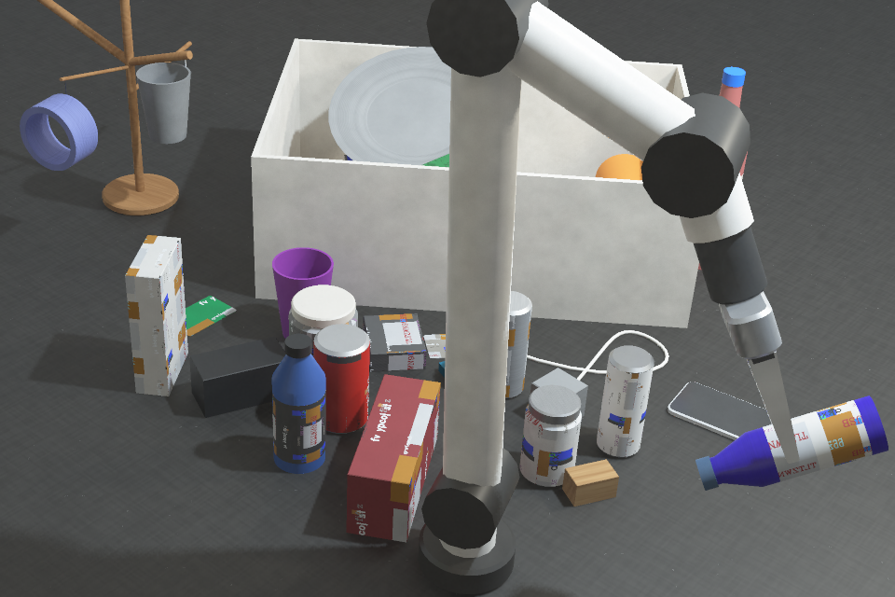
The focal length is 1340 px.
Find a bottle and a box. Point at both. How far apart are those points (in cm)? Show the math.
Bottle: at (298, 409), depth ≈ 150.9 cm
Box: at (157, 314), depth ≈ 160.3 cm
Offset across the image ≈ 20.8 cm
Depth offset = 160.3 - 150.9 = 9.4 cm
Distance = √(offset across the image² + depth offset²) = √(20.8² + 9.4²) = 22.8 cm
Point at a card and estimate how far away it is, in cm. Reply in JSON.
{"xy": [205, 313], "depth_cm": 182.5}
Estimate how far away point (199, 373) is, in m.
1.619
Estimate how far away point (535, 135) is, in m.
2.142
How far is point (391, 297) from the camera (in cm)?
185.3
